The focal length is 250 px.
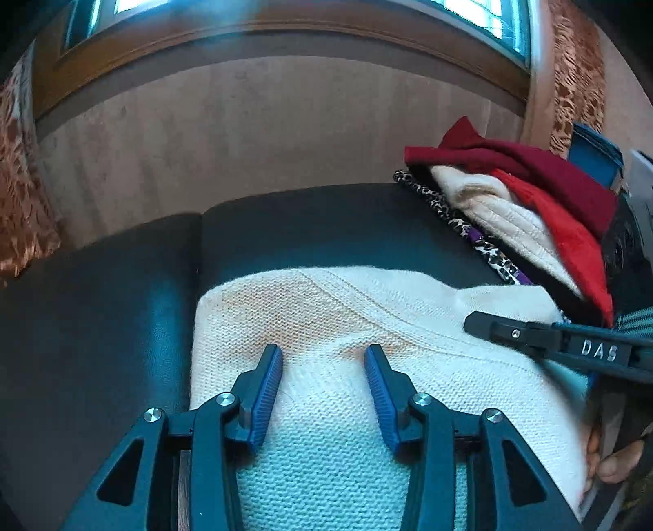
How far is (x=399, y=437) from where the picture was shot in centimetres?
6.6

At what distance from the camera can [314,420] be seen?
9.5 centimetres

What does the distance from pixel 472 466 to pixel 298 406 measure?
0.077m

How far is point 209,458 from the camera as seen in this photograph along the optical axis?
49 millimetres

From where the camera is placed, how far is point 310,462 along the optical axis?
2.98 inches

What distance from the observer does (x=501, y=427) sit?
60 mm

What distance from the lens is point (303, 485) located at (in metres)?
0.067

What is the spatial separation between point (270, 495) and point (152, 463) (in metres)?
0.040

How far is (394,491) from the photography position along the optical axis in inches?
2.38

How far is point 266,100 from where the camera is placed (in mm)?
360

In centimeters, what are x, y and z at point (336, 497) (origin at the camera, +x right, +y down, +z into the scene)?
(0.4, 7.3, 6.2)

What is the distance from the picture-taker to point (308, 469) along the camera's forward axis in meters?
0.073

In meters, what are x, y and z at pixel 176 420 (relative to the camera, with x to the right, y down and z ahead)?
(-0.050, 0.047, 0.066)

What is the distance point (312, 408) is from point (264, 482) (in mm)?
41

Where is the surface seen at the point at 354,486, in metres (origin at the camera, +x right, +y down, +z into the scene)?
(0.011, 0.071, 0.066)

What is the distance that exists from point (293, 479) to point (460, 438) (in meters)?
0.060

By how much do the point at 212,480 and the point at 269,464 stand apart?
37 mm
